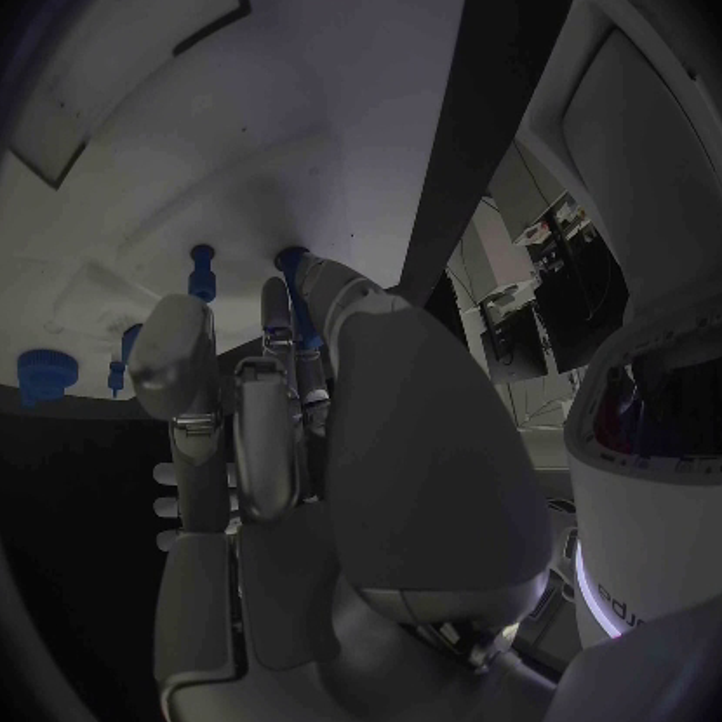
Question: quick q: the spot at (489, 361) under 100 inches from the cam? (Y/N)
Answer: Y

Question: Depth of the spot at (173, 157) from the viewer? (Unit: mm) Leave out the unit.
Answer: 56

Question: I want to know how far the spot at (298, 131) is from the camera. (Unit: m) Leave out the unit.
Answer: 0.071

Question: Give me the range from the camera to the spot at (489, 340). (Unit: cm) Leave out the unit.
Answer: 161.9

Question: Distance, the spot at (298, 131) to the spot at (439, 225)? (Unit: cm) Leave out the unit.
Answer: 13.0

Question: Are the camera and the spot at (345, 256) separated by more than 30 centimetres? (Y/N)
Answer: N

